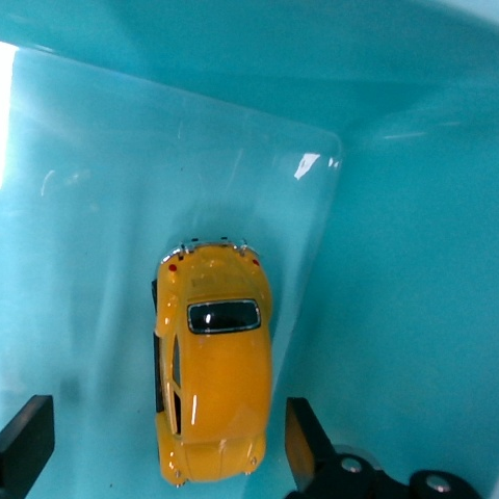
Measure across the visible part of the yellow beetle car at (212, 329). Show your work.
Actual span: about 9.0 cm
Edges: (211, 243), (215, 480)
Apparent span = sqrt((215 - 211)^2 + (480 - 243)^2) = 237 px
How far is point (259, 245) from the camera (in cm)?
16.8
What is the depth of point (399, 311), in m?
0.129
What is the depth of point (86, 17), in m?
0.109
